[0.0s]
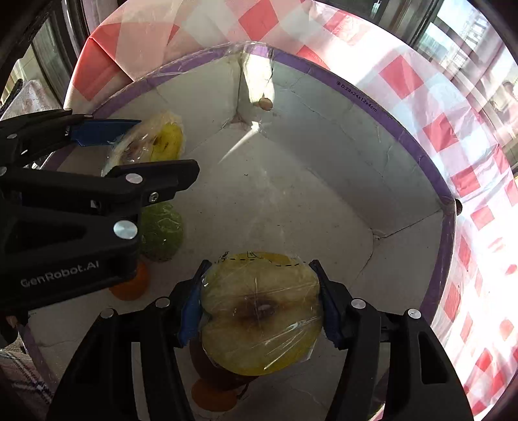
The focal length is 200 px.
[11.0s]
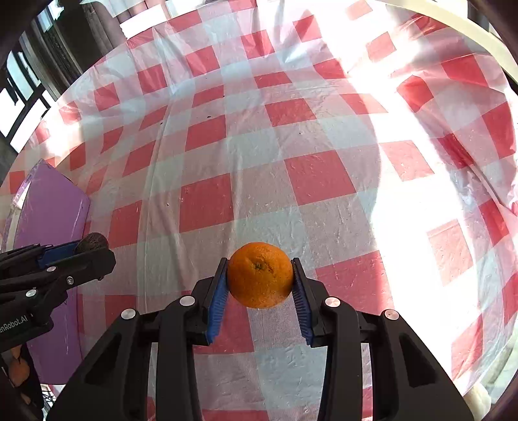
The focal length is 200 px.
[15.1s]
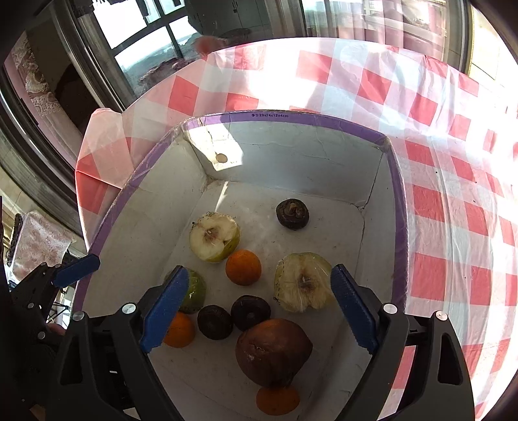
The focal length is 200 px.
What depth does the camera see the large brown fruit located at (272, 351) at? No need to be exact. 13 centimetres
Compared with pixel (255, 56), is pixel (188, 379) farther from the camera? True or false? false
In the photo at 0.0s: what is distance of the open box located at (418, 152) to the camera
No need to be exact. 12 centimetres
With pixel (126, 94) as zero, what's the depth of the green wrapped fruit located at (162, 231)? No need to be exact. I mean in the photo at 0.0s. 5 centimetres
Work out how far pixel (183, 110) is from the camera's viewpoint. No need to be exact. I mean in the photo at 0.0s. 17 centimetres
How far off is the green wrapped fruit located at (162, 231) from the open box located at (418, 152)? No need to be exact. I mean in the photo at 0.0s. 23 centimetres
